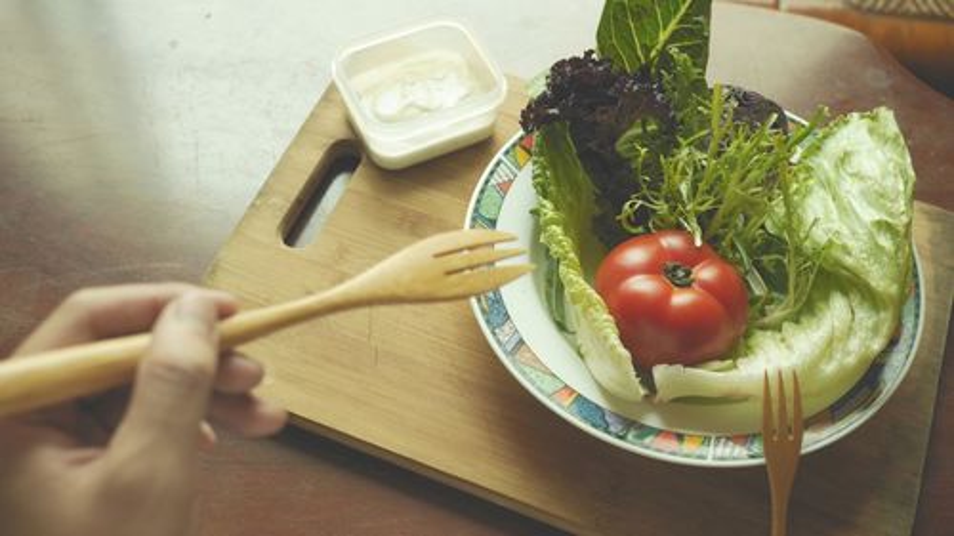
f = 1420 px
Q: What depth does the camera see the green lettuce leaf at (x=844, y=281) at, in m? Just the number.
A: 0.704
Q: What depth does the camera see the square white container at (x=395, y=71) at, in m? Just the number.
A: 0.814
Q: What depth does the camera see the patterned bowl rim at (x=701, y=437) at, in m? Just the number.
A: 0.656
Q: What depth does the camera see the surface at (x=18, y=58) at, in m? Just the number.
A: 0.864
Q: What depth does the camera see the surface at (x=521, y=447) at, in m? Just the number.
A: 0.681
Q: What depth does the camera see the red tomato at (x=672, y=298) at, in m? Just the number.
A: 0.673
